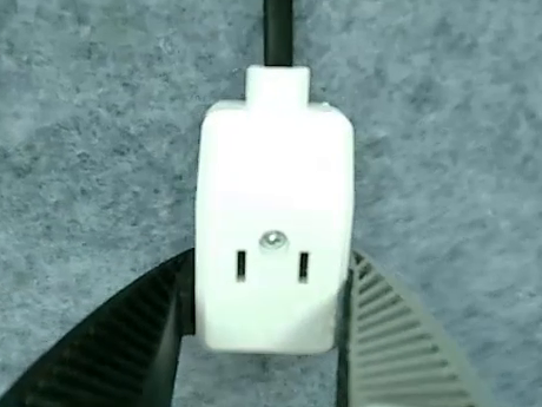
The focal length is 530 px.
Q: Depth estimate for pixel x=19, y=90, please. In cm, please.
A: 10.5
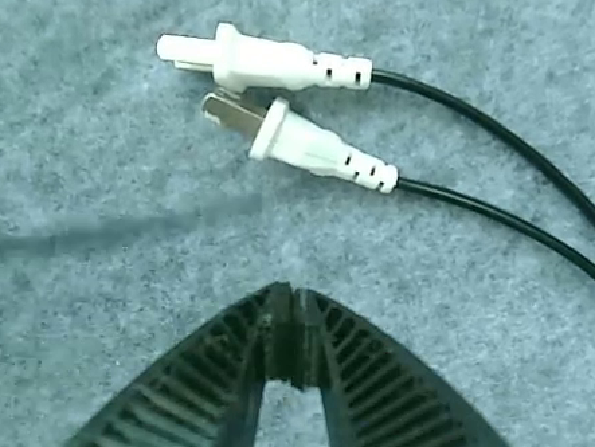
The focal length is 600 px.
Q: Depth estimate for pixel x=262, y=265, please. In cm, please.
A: 17.2
